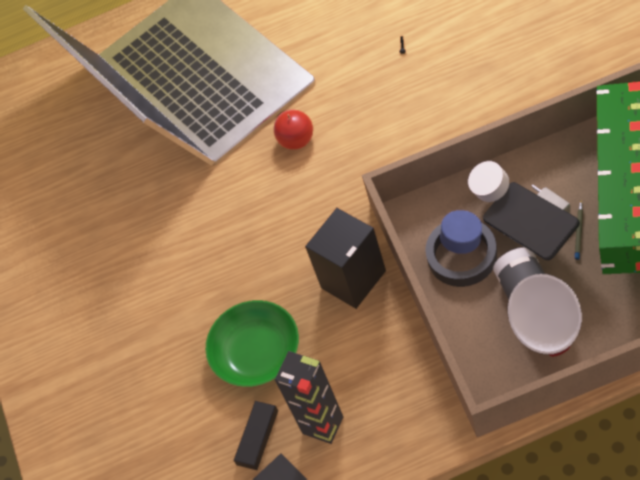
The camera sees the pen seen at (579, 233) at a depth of 6 feet.
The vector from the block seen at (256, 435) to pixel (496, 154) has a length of 2 feet.
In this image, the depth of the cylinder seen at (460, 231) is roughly 6 feet.
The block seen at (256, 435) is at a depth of 6 feet.
